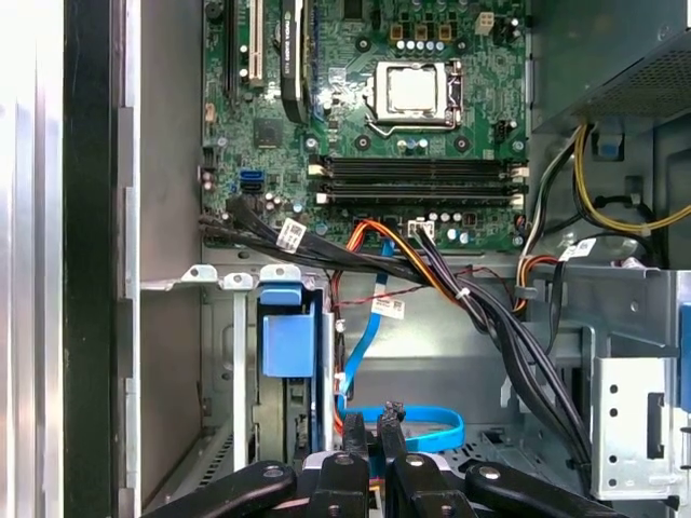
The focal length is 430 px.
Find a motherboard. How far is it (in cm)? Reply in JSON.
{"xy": [353, 110], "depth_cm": 32.0}
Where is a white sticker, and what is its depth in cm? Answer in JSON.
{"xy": [294, 231], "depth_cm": 24.8}
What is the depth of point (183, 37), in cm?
28.3
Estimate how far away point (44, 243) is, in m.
0.335
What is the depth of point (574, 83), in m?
0.272
